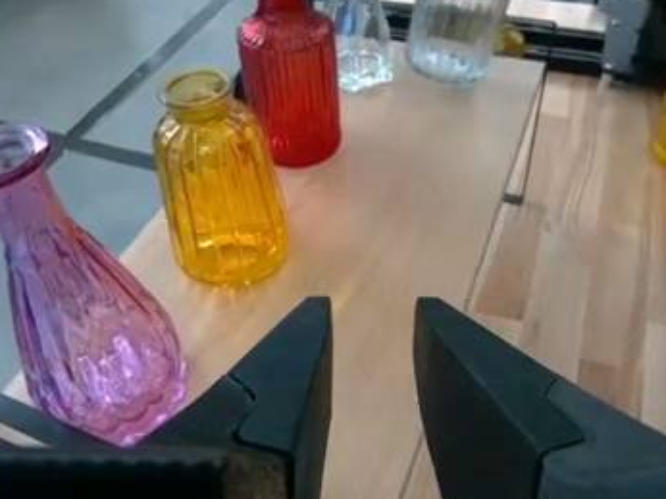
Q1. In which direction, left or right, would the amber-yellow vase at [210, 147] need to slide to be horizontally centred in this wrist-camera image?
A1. Right

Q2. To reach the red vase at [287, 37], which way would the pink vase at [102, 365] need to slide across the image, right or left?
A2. Right

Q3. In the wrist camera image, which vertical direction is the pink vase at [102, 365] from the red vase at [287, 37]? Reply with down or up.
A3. Down

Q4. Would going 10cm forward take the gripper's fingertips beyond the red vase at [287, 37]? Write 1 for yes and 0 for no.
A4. 0

